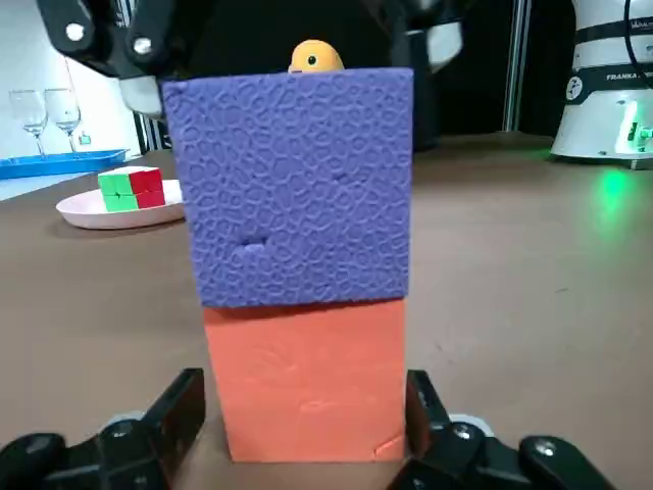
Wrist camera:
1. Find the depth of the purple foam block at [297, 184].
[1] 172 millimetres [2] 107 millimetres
2
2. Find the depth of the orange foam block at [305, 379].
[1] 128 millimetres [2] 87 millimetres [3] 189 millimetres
1
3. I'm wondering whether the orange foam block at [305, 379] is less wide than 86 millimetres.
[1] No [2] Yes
2
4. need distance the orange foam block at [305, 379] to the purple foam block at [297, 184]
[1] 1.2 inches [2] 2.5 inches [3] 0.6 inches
2
